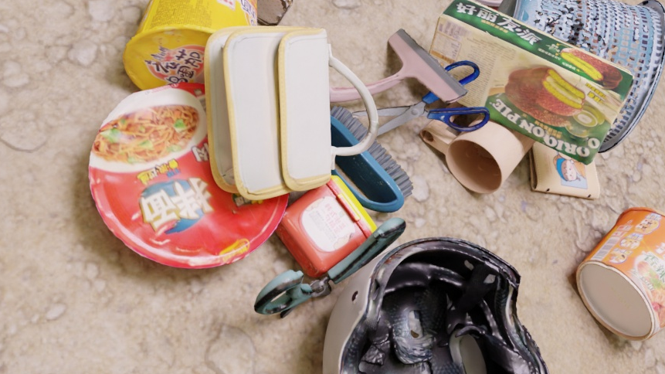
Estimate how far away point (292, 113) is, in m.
0.670
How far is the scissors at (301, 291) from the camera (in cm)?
69.2
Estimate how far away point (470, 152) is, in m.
0.883
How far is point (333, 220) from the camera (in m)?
0.719
